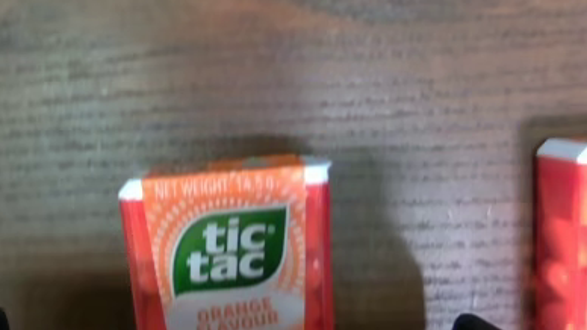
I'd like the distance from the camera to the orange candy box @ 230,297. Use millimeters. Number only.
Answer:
89
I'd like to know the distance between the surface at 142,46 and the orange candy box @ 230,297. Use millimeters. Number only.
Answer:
53
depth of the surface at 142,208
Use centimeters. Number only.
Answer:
8.5
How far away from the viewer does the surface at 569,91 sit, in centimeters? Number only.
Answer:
11.3
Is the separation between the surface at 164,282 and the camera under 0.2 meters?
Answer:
Yes
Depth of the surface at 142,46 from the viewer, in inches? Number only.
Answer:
3.9
